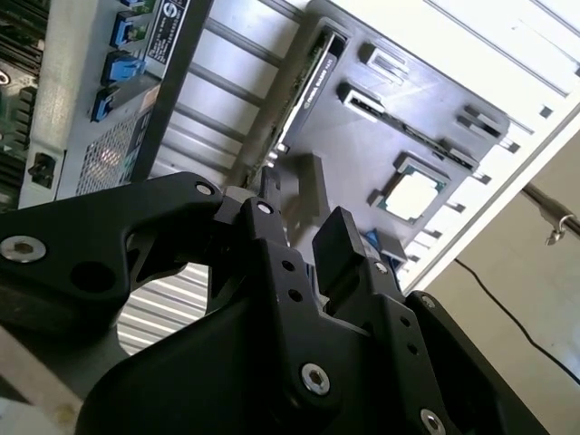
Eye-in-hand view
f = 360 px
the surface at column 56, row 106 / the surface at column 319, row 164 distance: 8.6 inches.
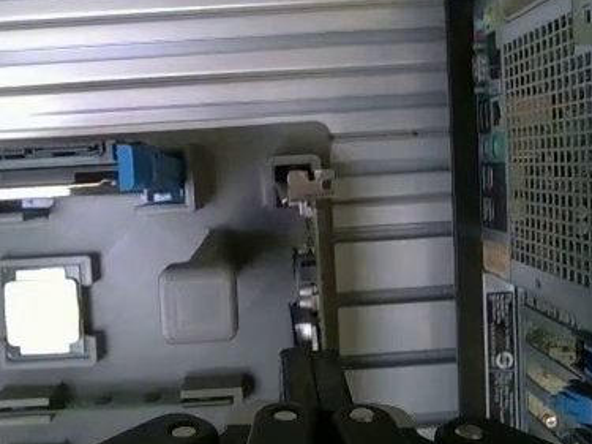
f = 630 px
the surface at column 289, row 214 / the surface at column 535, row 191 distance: 5.5 inches.
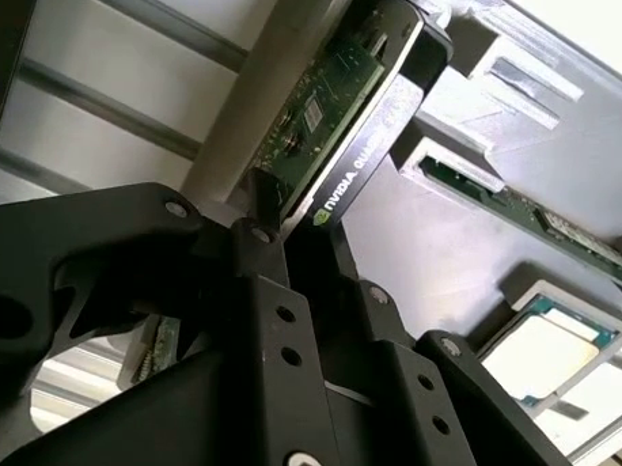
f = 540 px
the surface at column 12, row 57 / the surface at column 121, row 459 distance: 6.0 inches.
